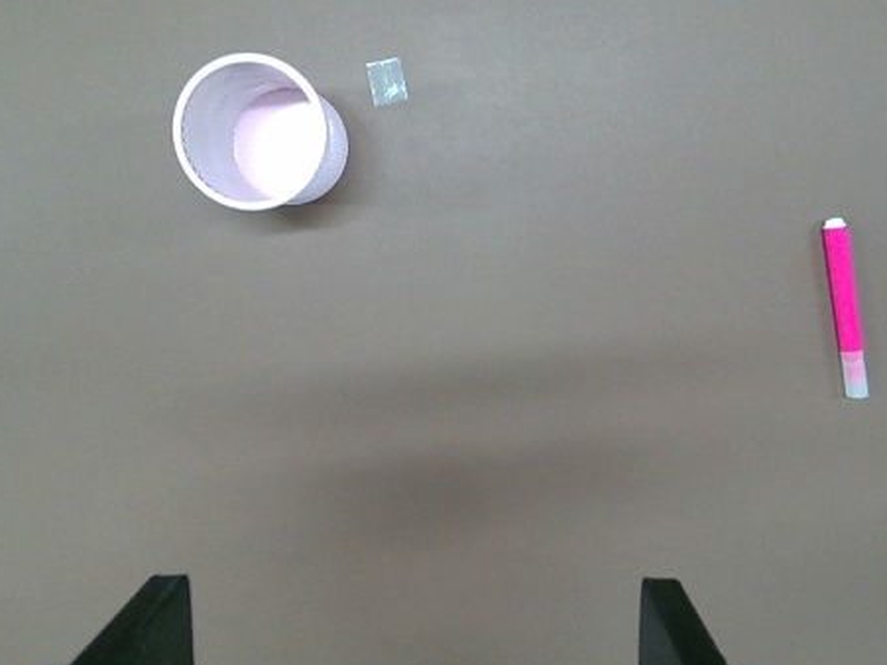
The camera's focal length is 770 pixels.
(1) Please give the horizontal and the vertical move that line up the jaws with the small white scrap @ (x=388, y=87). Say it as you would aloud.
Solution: four centimetres to the left / eighteen centimetres up
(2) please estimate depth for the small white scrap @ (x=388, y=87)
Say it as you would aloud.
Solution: fifty-three centimetres
